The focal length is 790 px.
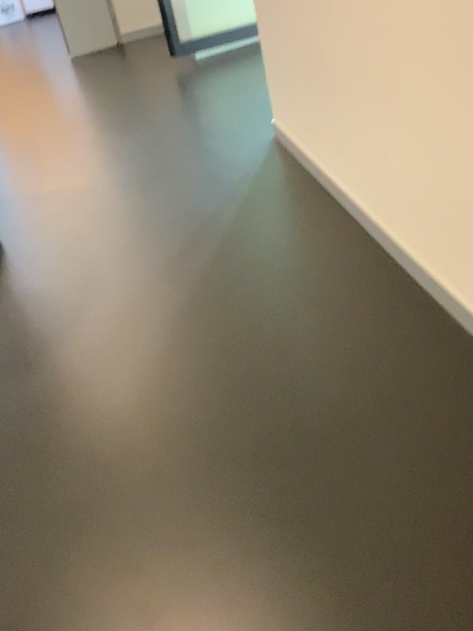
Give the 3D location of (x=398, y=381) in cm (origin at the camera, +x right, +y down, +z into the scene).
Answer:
(46, 19, 227)

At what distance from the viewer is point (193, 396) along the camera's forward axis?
2418 millimetres

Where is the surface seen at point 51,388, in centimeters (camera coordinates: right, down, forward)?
(-60, 24, 260)

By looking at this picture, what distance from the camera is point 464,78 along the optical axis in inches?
78.3

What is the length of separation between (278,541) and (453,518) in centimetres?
41

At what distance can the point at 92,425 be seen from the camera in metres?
2.39

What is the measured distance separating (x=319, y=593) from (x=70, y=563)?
2.06ft

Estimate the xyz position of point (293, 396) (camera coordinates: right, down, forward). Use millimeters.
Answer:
(167, 235, 2315)

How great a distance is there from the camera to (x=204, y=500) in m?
2.03

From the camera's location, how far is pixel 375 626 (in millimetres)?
1594

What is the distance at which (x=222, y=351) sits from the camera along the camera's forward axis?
2586 millimetres

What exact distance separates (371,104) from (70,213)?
177 centimetres

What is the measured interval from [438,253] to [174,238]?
4.29 ft

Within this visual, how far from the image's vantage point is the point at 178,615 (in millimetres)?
1721

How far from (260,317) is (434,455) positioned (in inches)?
35.9

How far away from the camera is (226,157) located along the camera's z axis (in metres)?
4.13

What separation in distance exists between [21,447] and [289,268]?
1.17m

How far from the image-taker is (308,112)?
134 inches
